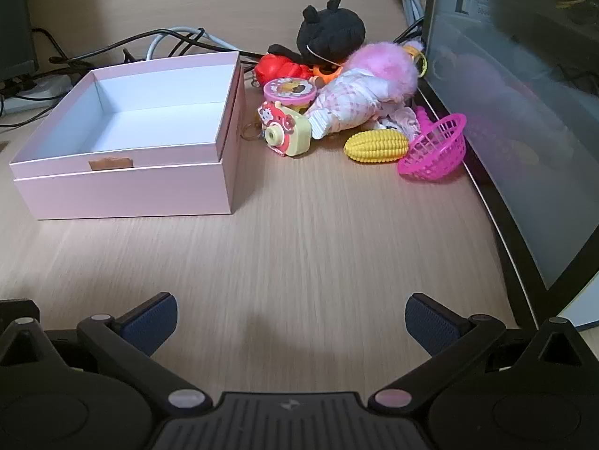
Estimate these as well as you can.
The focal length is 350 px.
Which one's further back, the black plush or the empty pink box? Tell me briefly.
The black plush, it's more distant.
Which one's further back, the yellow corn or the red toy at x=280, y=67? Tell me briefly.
The red toy, it's more distant.
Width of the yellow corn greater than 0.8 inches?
yes
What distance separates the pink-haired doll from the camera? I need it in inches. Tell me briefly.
Its depth is about 12.4 inches.
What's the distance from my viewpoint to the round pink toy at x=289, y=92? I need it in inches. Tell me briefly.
Roughly 13.7 inches from the viewpoint.
